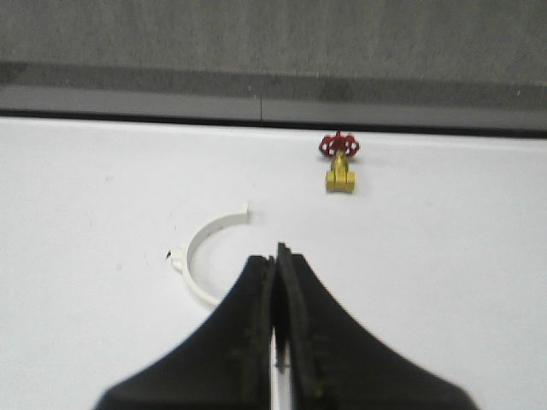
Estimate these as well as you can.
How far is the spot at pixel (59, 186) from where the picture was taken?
Around 0.523 m.
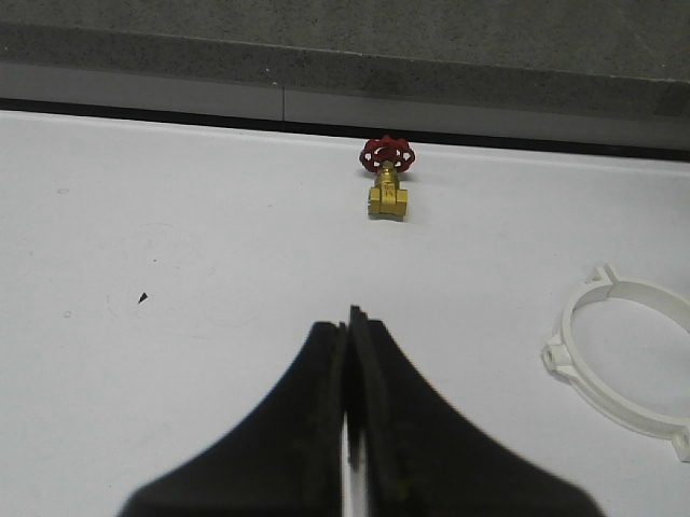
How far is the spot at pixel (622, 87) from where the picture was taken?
Around 0.506 m.
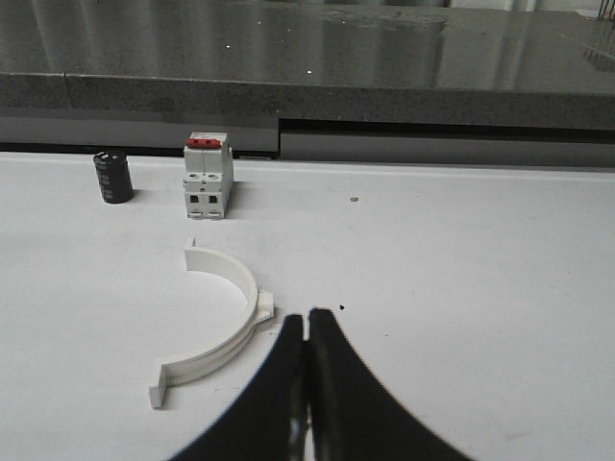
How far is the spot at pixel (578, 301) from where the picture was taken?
Around 0.378 m.
